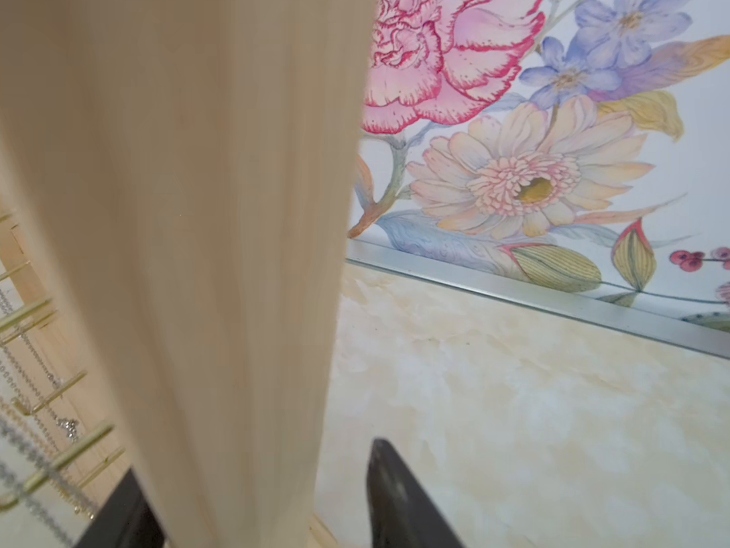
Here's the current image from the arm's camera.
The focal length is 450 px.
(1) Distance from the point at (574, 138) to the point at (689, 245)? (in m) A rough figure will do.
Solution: I get 0.11 m.
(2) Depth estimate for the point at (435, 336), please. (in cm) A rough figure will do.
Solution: Roughly 33 cm from the viewpoint.
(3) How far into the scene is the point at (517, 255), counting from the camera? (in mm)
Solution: Looks like 379 mm.
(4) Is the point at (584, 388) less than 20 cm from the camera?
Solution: No
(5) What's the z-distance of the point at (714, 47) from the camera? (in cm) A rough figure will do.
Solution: The camera is 26 cm from the point at (714, 47).
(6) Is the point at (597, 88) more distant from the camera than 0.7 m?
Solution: No
